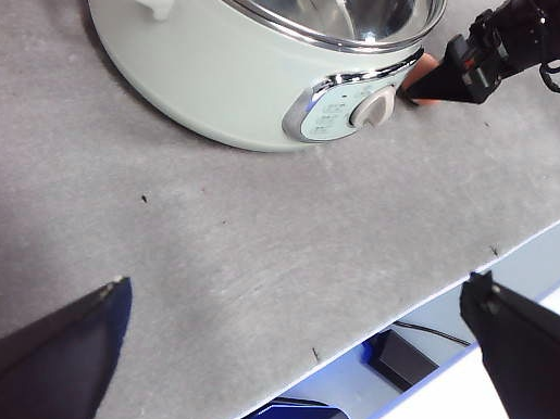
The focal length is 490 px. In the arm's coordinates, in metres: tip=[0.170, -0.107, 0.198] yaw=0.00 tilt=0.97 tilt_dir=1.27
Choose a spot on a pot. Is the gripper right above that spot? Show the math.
Pot: pixel (215, 49)
Going straight down, the gripper lands at: (164, 402)
Error right in the image: about -0.015 m (measured in the arm's xy plane; from this camera angle, the point appears right of the landing spot)
Error up in the image: about 0.176 m
Image right, in the arm's axes = (cos(yaw), sin(yaw)) = (cos(0.00), sin(0.00)) = (1.000, 0.000)
Image up, in the arm's axes = (-sin(yaw), cos(yaw)) = (0.000, 1.000)
Move = error right * image right + error up * image up = -0.015 * (1.000, 0.000) + 0.176 * (0.000, 1.000) = (-0.015, 0.176) m
New position = tip + move = (0.170, -0.107) + (-0.015, 0.176) = (0.155, 0.069) m
Distance to move = sqrt((-0.015)^2 + 0.176^2) = 0.177 m
Lined up (within 0.02 m)? 0.177 >= 0.02, so no
